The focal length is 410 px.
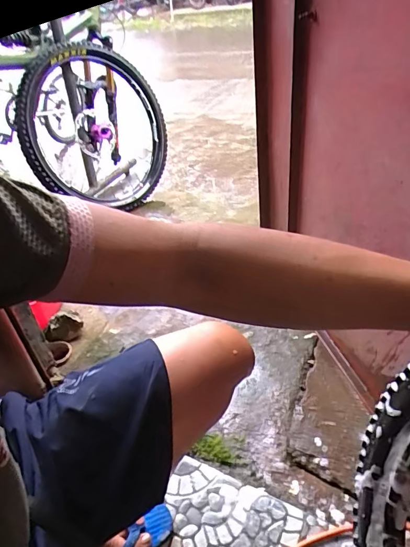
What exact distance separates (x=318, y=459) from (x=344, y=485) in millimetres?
66

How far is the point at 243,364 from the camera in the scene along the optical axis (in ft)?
1.981

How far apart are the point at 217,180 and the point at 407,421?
159.3cm

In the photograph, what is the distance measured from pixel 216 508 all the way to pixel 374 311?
2.033 feet

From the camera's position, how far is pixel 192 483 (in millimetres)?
796

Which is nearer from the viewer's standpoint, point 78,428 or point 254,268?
point 254,268

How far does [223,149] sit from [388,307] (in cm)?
226.4

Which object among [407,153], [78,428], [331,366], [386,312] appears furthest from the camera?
[331,366]

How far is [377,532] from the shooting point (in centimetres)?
54.6

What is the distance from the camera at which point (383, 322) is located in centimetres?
31.0

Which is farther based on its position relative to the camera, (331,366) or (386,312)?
(331,366)

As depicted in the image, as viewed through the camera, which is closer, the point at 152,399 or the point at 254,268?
the point at 254,268

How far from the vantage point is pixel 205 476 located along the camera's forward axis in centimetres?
80.5

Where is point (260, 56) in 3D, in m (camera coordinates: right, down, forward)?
(0.131, -0.512, 0.955)

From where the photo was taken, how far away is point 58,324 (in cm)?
117.6

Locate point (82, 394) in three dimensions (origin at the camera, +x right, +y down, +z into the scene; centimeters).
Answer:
(-16.4, 16.2, 54.5)

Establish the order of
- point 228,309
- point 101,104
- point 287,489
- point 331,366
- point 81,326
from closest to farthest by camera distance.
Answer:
1. point 228,309
2. point 287,489
3. point 331,366
4. point 81,326
5. point 101,104

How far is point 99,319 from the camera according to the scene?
1.276m

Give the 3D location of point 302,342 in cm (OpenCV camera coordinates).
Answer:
(26.1, 18.6, 109.0)

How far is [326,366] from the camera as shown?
3.327 feet

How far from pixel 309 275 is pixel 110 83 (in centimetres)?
187.1

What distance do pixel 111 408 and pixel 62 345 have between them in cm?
70.4

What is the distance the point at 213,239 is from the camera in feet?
1.055
